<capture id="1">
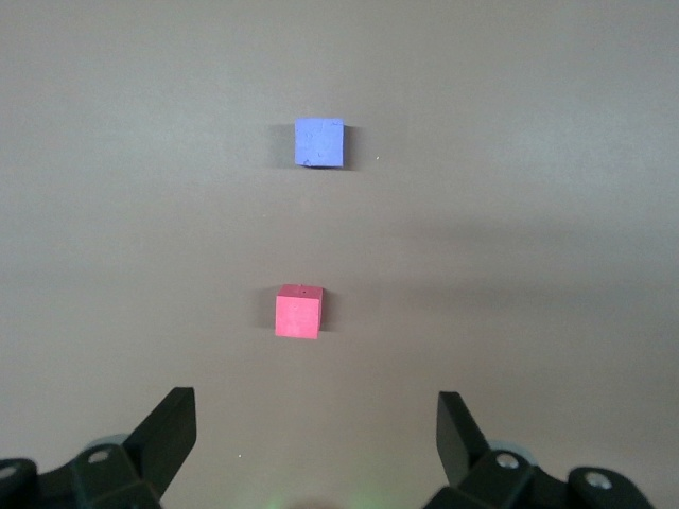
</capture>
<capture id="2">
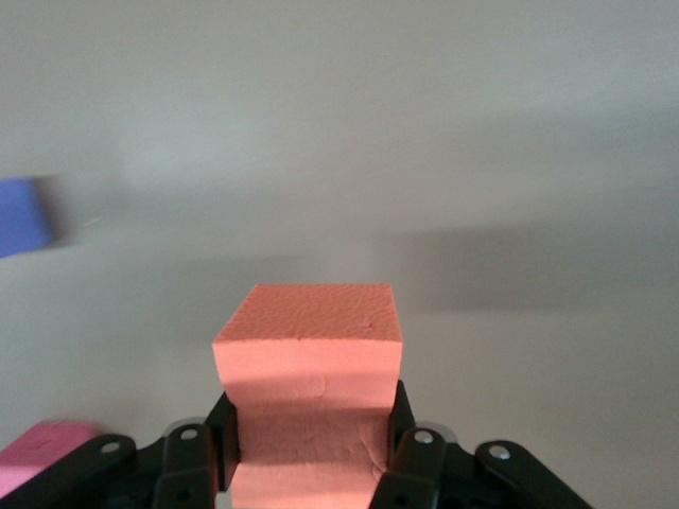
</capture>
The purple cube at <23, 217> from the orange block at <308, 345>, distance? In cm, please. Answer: 32.8
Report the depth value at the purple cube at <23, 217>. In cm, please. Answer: 33.2
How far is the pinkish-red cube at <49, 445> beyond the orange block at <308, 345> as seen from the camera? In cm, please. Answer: 24.7
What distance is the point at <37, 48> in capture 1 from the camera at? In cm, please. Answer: 56.5
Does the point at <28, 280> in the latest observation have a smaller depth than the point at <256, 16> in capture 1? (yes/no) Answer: Yes
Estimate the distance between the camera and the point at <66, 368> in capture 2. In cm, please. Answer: 38.7
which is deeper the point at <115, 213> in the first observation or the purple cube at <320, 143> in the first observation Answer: point at <115, 213> in the first observation
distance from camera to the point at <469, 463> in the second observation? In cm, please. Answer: 11.1
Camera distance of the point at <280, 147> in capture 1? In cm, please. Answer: 58.6
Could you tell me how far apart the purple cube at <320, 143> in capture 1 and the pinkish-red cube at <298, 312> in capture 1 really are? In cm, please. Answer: 22.9
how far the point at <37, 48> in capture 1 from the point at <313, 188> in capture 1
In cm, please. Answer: 42.5
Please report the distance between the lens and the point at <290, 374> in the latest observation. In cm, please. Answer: 13.1
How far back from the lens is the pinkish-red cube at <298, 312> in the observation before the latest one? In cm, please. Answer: 57.3
